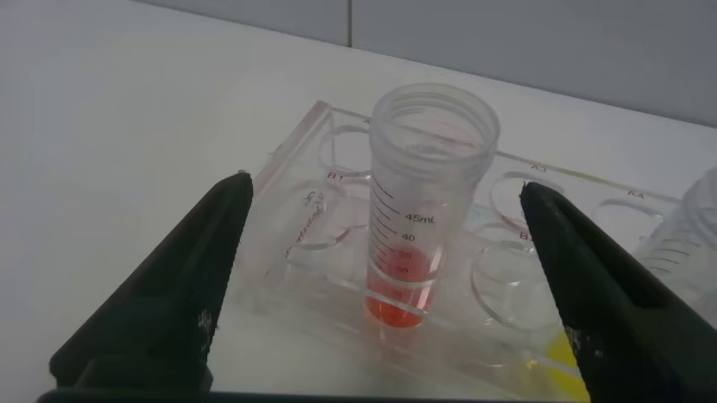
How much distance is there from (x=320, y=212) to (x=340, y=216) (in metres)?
0.01

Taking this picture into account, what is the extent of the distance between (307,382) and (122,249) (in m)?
0.13

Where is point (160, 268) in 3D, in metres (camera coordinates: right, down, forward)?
(-0.044, 0.014, 0.081)

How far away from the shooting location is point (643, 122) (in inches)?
10.97

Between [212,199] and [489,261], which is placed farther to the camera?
[489,261]

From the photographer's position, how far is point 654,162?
25.1 centimetres

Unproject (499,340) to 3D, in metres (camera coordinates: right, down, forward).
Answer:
(0.065, 0.062, 0.165)

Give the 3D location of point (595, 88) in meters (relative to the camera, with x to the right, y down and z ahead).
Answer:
(0.194, -0.094, 0.291)

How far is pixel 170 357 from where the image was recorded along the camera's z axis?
0.07 m

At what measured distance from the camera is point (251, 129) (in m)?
0.28

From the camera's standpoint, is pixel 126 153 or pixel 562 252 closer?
pixel 562 252

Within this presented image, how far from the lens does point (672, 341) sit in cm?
6.8

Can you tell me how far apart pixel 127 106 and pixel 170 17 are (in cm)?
15.9

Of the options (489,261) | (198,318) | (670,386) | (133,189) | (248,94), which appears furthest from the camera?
(248,94)

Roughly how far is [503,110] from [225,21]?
11.60 inches

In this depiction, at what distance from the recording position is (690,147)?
261 mm

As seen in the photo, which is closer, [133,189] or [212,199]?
[212,199]

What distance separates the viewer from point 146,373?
6.3cm

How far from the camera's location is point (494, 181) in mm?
240

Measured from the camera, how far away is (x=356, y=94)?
0.997 ft

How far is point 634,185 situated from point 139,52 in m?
0.44

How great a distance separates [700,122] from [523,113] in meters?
0.14

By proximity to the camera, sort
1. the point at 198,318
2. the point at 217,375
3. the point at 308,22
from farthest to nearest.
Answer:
1. the point at 308,22
2. the point at 217,375
3. the point at 198,318
